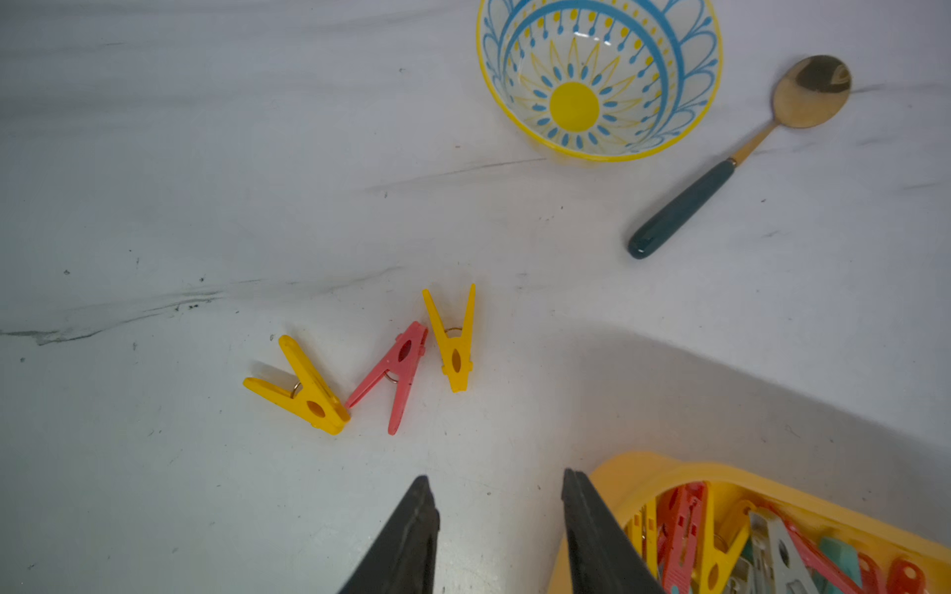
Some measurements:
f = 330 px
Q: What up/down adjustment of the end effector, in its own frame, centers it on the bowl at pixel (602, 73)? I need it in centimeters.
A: 11.1 cm up
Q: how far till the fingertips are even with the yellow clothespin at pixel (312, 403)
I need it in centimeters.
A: 7.0 cm
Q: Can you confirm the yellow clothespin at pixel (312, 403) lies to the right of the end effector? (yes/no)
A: no
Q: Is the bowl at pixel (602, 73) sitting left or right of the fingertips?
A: right
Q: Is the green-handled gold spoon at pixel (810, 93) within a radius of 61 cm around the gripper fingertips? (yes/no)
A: yes
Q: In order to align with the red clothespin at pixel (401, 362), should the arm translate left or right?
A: left
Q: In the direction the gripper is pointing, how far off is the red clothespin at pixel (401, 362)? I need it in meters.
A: 0.079 m
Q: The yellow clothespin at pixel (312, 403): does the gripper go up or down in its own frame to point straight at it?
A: down
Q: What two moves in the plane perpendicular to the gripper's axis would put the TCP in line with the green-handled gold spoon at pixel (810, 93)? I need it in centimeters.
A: 20.4 cm to the right, 10.1 cm up
